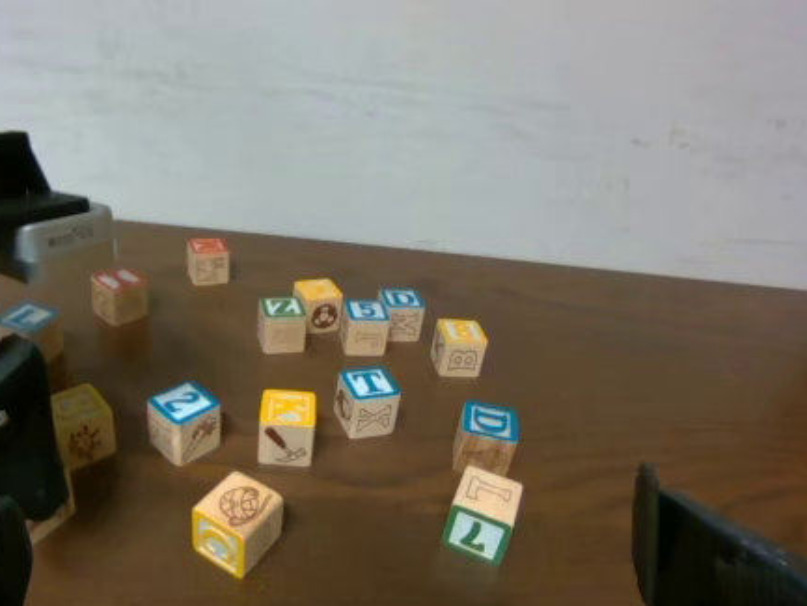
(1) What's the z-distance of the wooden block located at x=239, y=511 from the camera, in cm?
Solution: about 27.0 centimetres
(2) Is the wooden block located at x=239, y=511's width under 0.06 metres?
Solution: yes
